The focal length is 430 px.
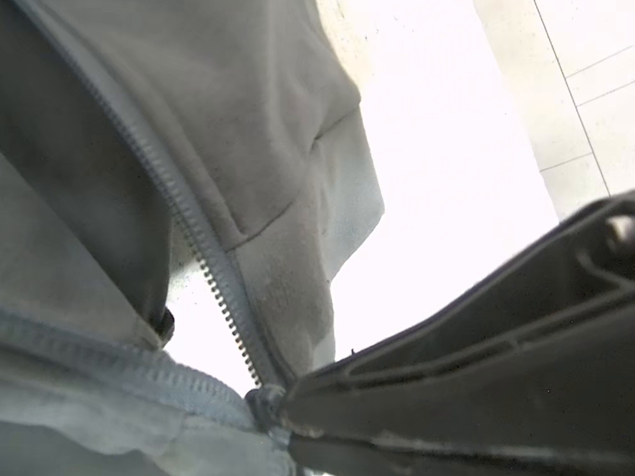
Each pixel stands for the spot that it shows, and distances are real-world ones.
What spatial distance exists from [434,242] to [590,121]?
388 mm

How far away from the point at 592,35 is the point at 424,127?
33.8 cm

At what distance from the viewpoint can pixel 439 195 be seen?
371mm

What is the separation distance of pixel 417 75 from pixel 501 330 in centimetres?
35.6

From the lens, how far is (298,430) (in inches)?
3.30

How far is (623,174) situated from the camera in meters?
0.59

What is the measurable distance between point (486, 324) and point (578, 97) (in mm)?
628

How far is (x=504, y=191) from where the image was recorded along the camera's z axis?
0.47 meters

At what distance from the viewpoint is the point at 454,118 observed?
42.9 centimetres

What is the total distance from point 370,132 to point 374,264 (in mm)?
95

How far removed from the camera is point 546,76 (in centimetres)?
60.9

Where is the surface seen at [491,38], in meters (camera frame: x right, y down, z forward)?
(0.237, -0.260, 0.628)

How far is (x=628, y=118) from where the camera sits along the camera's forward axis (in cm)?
57.4

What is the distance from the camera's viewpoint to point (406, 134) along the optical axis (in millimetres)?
359

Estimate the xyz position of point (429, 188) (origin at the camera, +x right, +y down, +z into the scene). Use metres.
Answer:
(0.089, -0.038, 0.364)

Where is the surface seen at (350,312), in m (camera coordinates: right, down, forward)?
(0.018, 0.042, 0.261)

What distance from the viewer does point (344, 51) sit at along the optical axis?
0.32 meters

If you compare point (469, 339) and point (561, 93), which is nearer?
point (469, 339)
